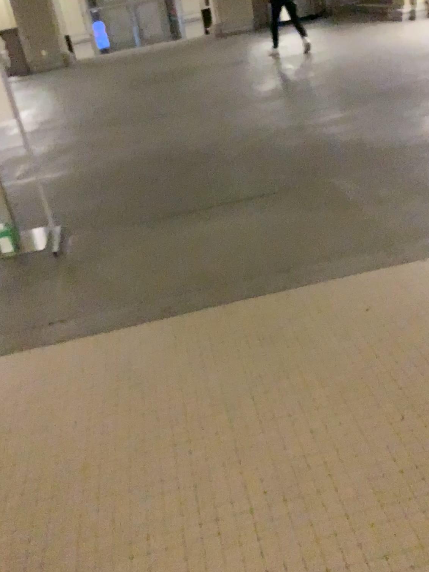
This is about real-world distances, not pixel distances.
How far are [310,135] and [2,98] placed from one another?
232 cm

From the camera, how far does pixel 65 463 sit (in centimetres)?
185

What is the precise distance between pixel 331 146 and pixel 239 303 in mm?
2176

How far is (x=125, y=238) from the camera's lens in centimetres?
345

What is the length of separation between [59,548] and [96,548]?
0.10 meters

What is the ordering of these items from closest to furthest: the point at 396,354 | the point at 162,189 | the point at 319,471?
the point at 319,471 → the point at 396,354 → the point at 162,189

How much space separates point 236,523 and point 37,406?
905 millimetres

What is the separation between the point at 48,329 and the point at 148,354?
1.89ft

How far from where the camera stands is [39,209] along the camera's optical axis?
4219mm

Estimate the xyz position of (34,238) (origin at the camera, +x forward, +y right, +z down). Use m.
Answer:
(3.60, -1.05, -0.28)

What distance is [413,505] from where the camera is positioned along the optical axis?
4.87 ft

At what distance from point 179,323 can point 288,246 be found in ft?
2.46

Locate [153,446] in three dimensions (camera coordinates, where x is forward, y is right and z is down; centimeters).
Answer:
(185, -18, 47)

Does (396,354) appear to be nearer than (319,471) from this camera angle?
No

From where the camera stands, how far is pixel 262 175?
3.98m

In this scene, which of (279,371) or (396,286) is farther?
(396,286)

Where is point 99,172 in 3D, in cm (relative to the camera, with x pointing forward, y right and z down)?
(473, -89, -88)

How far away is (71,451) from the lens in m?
1.89

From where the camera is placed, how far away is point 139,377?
2.18 m

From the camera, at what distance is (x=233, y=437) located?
1811 mm

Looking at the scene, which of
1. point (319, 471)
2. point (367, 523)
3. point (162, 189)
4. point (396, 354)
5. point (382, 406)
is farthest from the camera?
point (162, 189)

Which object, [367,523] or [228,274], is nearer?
[367,523]

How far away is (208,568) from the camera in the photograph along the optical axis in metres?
1.45
